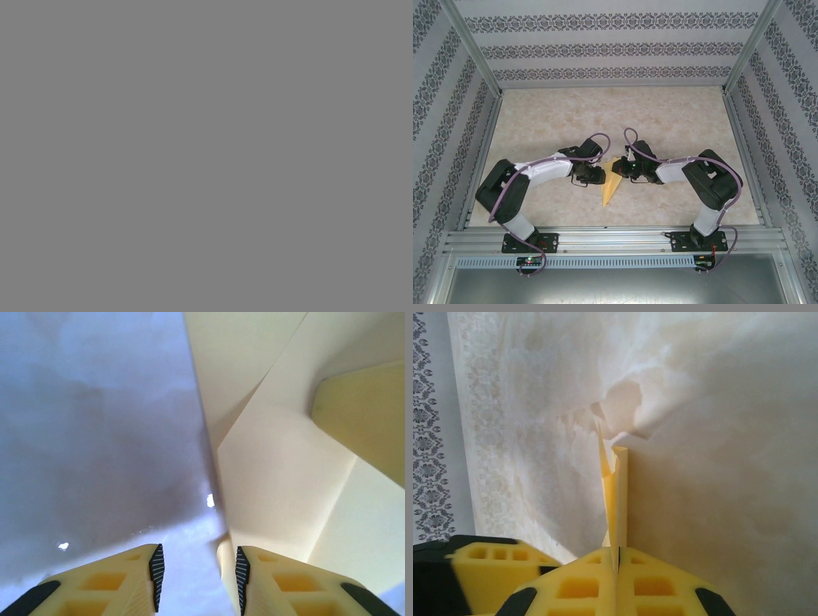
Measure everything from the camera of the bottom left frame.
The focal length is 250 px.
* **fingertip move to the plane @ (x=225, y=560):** 13 millimeters to the right, 26 millimeters down and 22 millimeters forward
